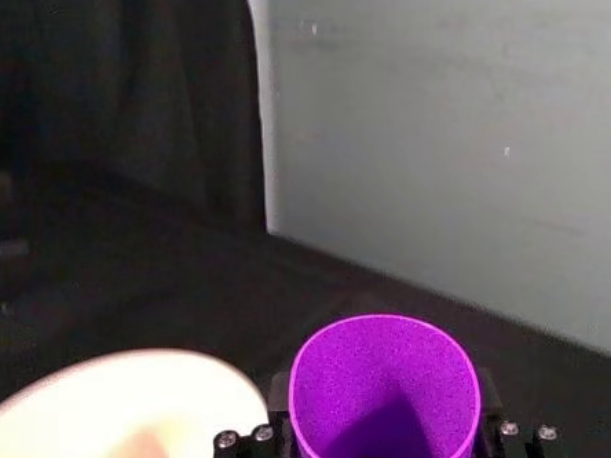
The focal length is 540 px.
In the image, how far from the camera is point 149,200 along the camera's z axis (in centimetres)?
68.0

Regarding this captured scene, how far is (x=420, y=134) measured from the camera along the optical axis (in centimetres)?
75.2

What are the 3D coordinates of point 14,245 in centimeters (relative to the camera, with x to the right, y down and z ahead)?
(-18.5, 1.0, 36.0)

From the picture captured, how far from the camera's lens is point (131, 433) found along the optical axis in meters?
0.298

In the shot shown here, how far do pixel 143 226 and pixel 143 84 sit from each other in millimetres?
323

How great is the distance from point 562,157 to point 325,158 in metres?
0.377

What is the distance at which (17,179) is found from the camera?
0.759 metres

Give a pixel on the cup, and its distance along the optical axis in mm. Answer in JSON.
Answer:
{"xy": [383, 389], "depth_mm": 171}

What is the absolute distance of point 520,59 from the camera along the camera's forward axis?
0.623 metres

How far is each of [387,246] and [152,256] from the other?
42.7cm

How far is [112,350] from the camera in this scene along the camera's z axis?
1.405ft

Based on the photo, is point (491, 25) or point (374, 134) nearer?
point (491, 25)

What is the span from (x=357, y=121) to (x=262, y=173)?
0.685 feet

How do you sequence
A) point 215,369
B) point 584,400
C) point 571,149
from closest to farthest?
point 215,369, point 584,400, point 571,149

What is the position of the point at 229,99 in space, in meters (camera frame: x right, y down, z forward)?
(-0.123, -0.211, 0.876)

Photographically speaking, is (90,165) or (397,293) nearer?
(397,293)

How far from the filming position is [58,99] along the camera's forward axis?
0.798 metres

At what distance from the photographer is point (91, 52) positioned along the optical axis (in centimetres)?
79.1

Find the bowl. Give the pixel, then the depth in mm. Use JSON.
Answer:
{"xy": [70, 395], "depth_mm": 282}
